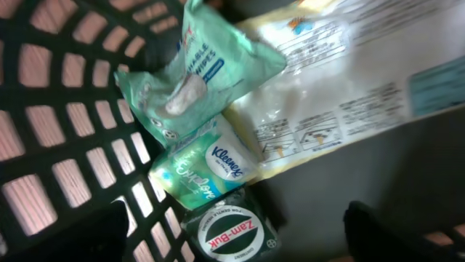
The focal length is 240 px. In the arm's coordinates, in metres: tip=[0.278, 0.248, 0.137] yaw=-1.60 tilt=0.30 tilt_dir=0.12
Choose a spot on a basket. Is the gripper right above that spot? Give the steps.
Basket: at (80, 151)
Where the gripper would land: (237, 161)
Offset right in the picture: about -0.092 m
Offset up in the picture: about 0.013 m
Picture right, in the arm's axes = (cos(yaw), sin(yaw)) = (cos(-1.60), sin(-1.60)) = (-0.029, -1.000)
Picture up, in the arm's axes = (-sin(yaw), cos(yaw)) = (1.000, -0.029)
Move = offset right * picture right + offset up * picture up = -0.092 * (-0.029, -1.000) + 0.013 * (1.000, -0.029) = (0.016, 0.092) m
Goal = tip + move = (0.278, 0.248) + (0.016, 0.092) = (0.294, 0.340) m
Length of the move = sqrt(0.016^2 + 0.092^2) = 0.093 m
Lined up (within 0.02 m)? 0.093 >= 0.02, so no
